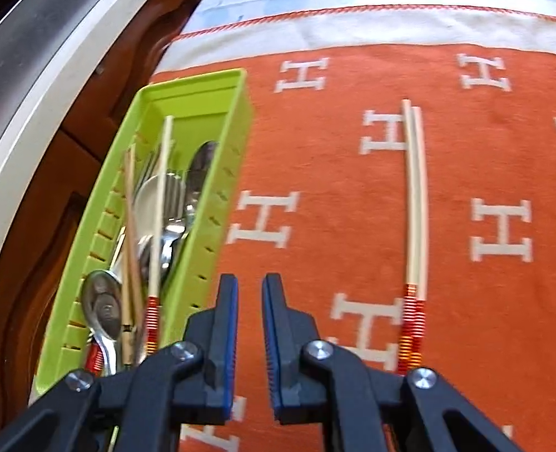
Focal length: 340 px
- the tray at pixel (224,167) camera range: 24 cm
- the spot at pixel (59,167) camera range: 33 cm
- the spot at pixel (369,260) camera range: 22 cm
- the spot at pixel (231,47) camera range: 35 cm
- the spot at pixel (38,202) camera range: 31 cm
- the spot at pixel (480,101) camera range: 24 cm
